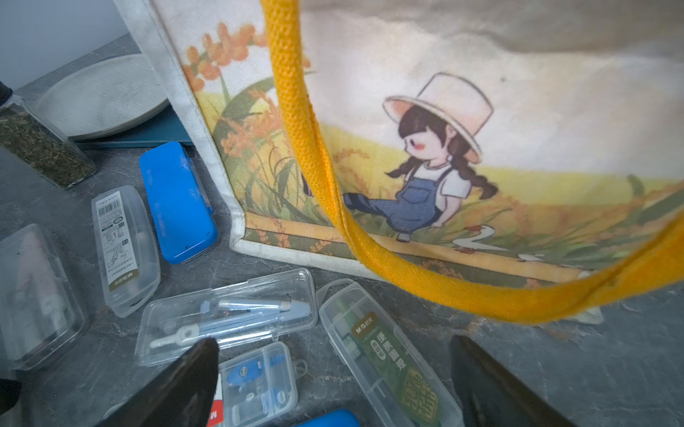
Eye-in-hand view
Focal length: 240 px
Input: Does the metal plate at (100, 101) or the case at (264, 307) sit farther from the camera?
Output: the metal plate
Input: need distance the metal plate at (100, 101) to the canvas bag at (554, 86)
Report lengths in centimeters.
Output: 53.0 centimeters
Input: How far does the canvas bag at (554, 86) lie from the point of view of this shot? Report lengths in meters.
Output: 0.089 meters
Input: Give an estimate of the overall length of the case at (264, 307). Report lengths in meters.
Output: 0.149 meters
